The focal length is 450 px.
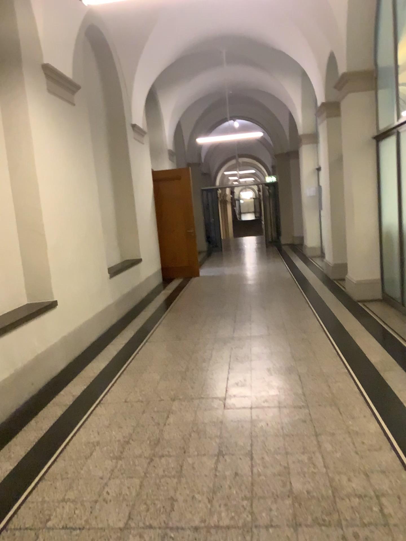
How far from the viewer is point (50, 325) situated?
4316 mm

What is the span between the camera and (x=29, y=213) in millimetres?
4332

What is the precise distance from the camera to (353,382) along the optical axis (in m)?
3.54

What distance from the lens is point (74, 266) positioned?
4859mm

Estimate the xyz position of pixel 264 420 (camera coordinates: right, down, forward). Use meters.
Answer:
(0.41, 1.02, 3.04)

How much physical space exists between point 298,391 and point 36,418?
79.0 inches

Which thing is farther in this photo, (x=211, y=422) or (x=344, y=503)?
(x=211, y=422)

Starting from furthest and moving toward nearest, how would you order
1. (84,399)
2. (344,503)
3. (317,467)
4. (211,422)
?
(84,399)
(211,422)
(317,467)
(344,503)

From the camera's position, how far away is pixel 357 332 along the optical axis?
477 cm

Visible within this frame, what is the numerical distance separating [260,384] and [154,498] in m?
1.53

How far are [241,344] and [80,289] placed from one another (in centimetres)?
186

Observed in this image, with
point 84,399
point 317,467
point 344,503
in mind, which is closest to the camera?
point 344,503

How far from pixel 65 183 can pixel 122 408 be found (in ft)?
8.52

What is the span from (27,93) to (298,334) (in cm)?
368

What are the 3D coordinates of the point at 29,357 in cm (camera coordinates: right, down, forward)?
(-149, 76, 385)

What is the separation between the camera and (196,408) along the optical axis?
3.32m

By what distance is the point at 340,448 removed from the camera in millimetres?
2629

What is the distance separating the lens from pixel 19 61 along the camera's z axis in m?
4.23

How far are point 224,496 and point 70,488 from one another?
33.7 inches

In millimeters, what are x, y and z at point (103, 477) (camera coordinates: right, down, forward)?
(-565, 1176, 2533)

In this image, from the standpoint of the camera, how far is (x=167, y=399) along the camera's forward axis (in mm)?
3508
